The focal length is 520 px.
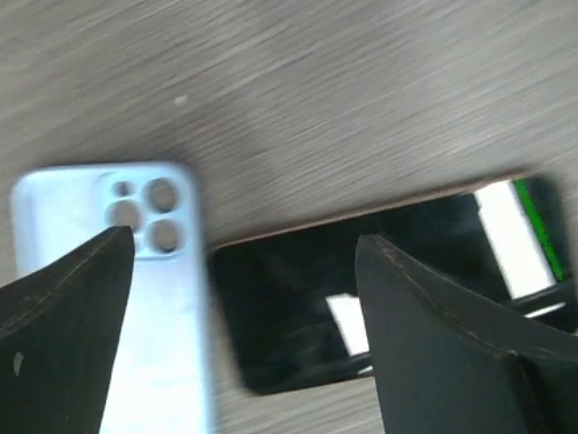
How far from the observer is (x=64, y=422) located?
99 mm

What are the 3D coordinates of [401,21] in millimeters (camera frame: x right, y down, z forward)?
(48, -84, 222)

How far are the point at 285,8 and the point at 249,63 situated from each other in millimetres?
28

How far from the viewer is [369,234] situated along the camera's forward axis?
23.4cm

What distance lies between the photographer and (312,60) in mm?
225

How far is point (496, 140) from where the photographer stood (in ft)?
0.761

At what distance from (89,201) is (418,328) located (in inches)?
7.07

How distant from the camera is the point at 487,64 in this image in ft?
0.740

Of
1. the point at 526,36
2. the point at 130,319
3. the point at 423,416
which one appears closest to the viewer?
the point at 423,416

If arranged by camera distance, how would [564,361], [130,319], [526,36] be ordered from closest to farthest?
1. [564,361]
2. [526,36]
3. [130,319]

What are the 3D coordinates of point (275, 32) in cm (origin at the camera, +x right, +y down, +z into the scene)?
(-0.6, -8.0, 22.2)

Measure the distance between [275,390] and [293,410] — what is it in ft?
0.053

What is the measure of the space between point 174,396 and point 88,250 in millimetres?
152

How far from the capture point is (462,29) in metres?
0.223

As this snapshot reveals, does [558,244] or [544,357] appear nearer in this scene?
[544,357]

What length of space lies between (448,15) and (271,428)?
0.680ft

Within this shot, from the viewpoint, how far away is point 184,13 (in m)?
0.221

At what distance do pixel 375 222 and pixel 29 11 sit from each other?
18.2 cm

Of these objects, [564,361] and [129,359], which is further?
[129,359]

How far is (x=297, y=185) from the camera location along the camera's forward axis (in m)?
0.236

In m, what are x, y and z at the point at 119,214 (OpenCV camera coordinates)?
(-0.079, -0.001, 0.238)

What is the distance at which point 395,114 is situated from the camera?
0.753 ft

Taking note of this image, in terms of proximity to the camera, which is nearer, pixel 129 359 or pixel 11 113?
pixel 11 113
